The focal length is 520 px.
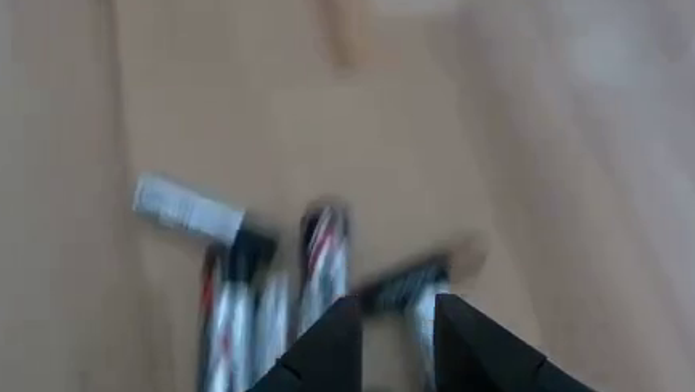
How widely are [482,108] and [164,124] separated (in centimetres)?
11.2

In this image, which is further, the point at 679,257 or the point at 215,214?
the point at 679,257

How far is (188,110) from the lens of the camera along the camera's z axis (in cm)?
17.1

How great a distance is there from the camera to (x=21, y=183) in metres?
0.149

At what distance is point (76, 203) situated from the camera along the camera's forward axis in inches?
5.89

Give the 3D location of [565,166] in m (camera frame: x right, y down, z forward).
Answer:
(0.079, -0.010, 0.191)

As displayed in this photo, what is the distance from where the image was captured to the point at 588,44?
0.731 ft

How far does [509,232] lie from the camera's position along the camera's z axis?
0.174 metres

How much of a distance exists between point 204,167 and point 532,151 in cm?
11.5

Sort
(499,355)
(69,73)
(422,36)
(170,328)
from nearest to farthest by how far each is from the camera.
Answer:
(499,355) → (170,328) → (69,73) → (422,36)

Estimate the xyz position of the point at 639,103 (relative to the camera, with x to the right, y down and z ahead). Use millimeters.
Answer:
(116, -37, 213)

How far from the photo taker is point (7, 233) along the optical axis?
0.142 meters

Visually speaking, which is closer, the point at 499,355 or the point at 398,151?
the point at 499,355

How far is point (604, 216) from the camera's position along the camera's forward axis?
0.185m

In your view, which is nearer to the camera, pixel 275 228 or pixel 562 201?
pixel 275 228

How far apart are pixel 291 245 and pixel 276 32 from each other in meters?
0.082

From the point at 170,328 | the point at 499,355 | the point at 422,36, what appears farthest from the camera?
the point at 422,36

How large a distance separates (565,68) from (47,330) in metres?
0.203

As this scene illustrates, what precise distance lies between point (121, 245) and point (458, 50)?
0.462 ft

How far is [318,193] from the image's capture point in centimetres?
16.7

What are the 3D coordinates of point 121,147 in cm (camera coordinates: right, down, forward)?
(-7.0, -1.5, 16.0)

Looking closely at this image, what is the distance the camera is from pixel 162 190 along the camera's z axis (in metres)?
0.149

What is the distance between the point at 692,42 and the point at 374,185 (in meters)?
0.169
